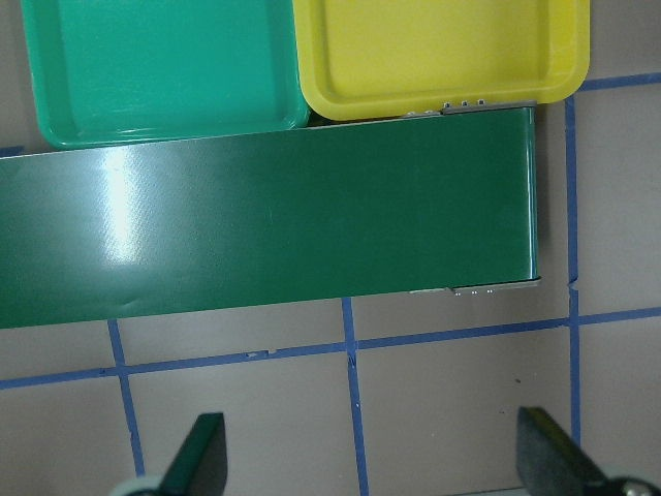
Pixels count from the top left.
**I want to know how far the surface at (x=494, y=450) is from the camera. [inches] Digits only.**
21.2

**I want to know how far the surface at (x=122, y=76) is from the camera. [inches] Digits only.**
18.1

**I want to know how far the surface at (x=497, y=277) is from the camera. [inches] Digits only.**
16.8

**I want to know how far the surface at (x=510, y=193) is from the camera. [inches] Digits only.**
16.5

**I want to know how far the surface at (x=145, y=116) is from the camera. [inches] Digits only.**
18.4

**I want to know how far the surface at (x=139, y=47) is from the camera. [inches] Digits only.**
18.0

